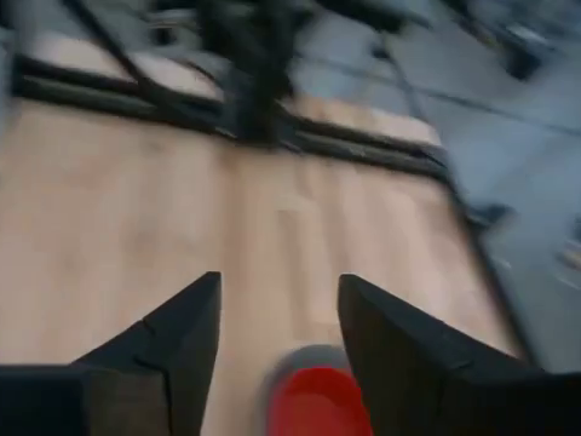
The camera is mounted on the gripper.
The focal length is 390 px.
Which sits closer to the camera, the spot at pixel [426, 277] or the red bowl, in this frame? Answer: red bowl
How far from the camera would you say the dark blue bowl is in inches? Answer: not in view
